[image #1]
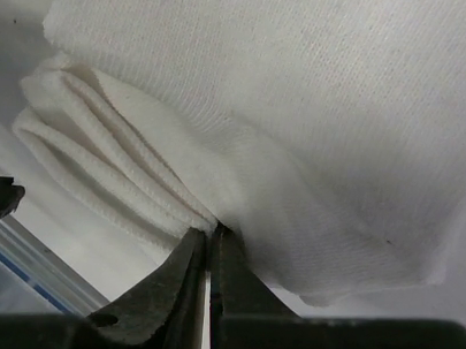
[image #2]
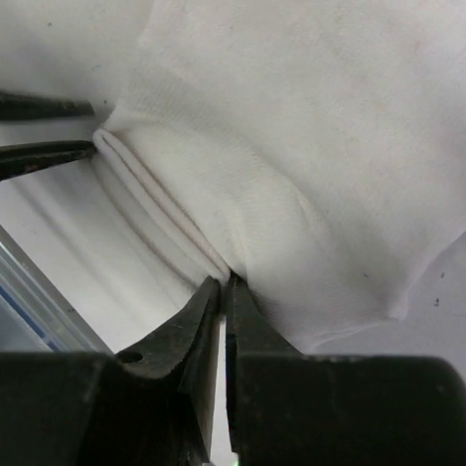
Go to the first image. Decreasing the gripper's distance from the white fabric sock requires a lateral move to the right.
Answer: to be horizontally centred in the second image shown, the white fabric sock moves left.
